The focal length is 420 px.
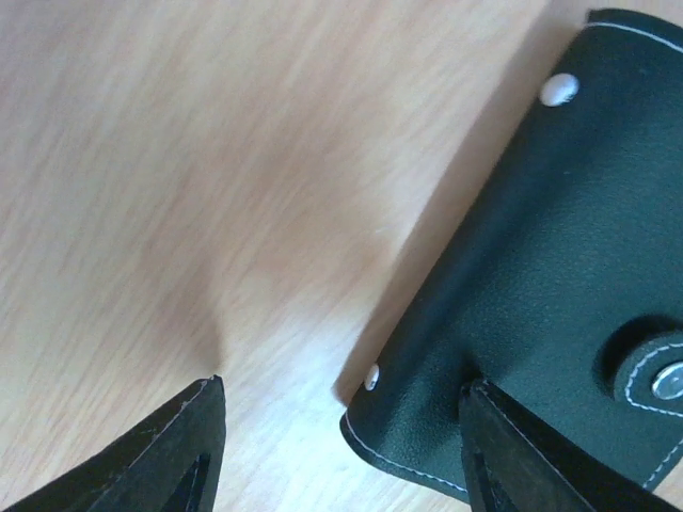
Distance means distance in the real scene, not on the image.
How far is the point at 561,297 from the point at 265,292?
0.063m

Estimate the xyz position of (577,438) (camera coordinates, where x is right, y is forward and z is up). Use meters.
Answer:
(0.052, 0.091, -0.041)

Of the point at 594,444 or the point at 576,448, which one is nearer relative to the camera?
the point at 576,448

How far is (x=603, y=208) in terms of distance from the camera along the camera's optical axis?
0.076 m

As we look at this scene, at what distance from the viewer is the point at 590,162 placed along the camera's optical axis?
0.074 m

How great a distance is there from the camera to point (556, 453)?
60 mm

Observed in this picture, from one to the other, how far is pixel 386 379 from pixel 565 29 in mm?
84

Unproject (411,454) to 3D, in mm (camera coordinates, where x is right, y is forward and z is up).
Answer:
(16, 93, -45)

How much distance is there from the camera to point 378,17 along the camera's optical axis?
82 mm

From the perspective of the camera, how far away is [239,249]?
94 mm

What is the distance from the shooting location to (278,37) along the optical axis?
8.2 cm

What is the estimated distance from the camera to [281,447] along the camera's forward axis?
113 mm

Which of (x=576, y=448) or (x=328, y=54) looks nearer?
(x=576, y=448)

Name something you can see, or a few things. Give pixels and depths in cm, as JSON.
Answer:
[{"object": "card holder", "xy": [534, 234], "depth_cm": 7.7}]

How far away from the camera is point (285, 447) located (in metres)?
0.113

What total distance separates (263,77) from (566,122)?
0.195 feet

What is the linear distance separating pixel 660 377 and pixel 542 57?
7.0cm
